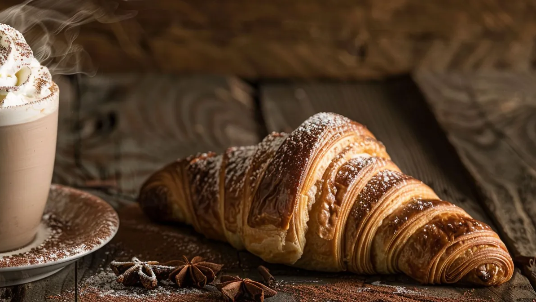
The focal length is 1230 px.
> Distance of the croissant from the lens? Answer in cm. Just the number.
66.3
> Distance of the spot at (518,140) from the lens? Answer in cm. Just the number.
89.7
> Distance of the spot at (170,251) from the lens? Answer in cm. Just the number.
70.5
